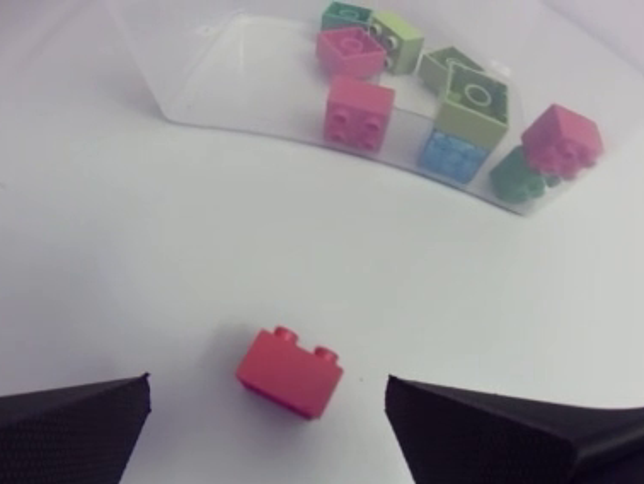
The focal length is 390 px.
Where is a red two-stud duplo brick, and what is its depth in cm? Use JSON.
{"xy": [292, 370], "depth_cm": 12.5}
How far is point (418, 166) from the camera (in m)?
0.185
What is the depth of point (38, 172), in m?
0.200
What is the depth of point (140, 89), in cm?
22.2
